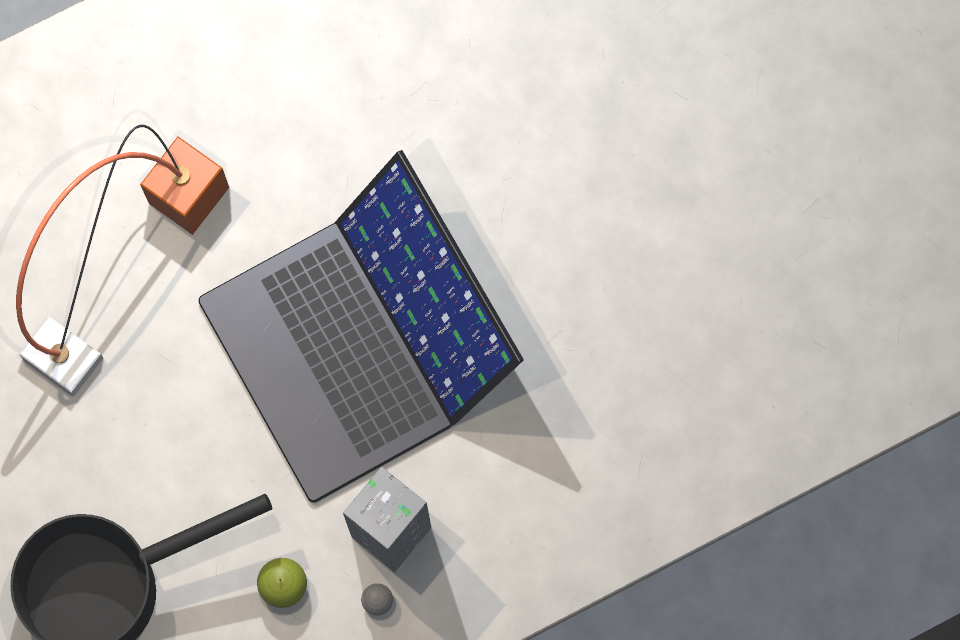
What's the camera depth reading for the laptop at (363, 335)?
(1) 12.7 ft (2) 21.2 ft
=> 1
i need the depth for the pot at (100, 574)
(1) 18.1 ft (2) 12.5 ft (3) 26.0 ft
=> 2
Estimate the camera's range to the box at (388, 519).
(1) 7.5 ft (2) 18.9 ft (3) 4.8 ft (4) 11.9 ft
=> 4
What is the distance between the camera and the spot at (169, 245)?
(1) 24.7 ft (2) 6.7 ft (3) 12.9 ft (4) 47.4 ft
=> 3
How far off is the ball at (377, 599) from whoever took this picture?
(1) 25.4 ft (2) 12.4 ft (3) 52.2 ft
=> 2
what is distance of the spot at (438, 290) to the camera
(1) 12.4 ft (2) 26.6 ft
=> 1
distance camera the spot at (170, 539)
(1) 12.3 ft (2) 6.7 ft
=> 1
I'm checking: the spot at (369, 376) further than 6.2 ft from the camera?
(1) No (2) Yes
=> 2
